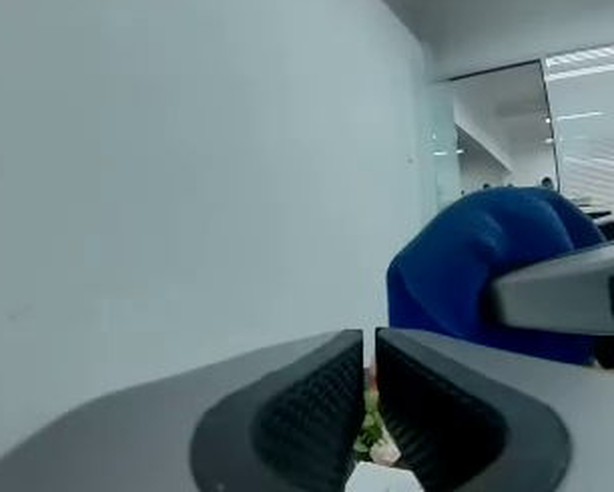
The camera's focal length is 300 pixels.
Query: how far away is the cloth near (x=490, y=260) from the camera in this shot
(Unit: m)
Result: 0.11
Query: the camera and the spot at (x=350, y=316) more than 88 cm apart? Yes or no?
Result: Yes
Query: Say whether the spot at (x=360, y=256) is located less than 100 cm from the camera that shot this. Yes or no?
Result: No
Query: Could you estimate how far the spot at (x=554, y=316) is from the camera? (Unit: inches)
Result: 4
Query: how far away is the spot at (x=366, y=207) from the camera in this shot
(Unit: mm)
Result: 1478
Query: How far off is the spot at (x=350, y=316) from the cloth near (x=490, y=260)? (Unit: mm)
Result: 1338
